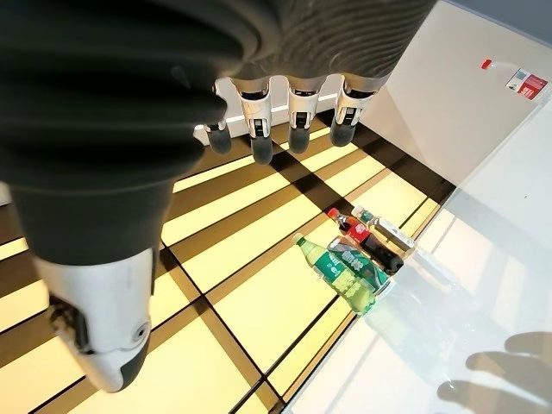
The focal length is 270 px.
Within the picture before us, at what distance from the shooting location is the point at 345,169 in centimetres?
120.0

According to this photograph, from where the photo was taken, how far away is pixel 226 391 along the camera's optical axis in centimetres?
55.6

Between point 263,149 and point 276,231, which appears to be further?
point 276,231

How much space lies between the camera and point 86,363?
76 millimetres

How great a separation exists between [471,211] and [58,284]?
112.1 cm

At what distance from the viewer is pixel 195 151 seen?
0.223 ft

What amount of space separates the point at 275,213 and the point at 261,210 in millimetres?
48

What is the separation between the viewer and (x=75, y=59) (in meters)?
0.046

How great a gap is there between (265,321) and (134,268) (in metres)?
0.619

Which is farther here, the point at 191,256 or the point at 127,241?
the point at 191,256

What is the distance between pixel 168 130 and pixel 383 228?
0.772m

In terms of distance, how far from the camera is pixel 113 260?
6.6 cm

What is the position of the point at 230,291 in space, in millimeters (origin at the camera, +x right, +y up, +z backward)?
(-80, -175, -678)

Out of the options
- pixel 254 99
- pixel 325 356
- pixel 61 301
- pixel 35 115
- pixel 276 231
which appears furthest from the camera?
pixel 276 231

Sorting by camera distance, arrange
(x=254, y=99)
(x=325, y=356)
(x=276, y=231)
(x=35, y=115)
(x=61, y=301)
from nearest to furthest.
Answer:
(x=35, y=115) → (x=61, y=301) → (x=254, y=99) → (x=325, y=356) → (x=276, y=231)

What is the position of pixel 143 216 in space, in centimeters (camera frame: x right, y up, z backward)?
(-2.9, 0.1, -6.6)

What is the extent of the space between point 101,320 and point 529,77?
1.301 metres

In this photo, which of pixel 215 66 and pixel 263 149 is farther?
pixel 263 149

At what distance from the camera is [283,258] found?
77.8cm

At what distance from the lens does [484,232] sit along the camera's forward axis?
838 mm

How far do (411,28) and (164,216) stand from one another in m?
0.088

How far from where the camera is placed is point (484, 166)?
3.474 feet

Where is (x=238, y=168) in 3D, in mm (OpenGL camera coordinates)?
(-93, 197, -1036)
